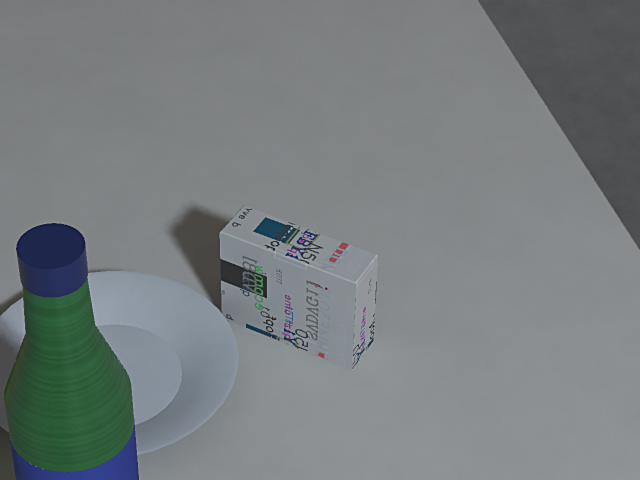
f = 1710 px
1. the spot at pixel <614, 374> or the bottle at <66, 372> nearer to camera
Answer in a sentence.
It looks like the bottle at <66, 372> is nearer.
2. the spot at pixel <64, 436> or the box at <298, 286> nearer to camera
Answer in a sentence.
It looks like the spot at pixel <64, 436> is nearer.
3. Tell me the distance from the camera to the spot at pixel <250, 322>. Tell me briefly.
Around 103 centimetres.
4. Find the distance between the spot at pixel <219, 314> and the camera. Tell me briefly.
Estimated at 102 centimetres.
